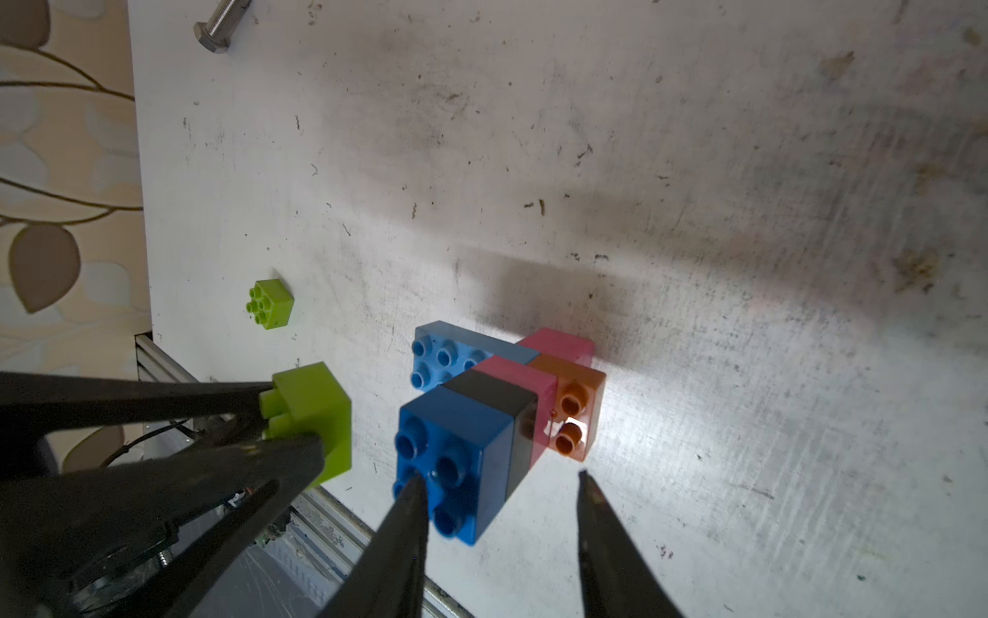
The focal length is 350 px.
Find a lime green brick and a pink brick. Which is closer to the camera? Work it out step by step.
Lime green brick: at (269, 307), depth ≈ 30.8 cm
Pink brick: at (557, 344), depth ≈ 18.4 cm
Depths: 18.4 < 30.8
Closer: pink brick
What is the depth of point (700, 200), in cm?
16.0
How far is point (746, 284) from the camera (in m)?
0.15
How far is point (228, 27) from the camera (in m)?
0.31
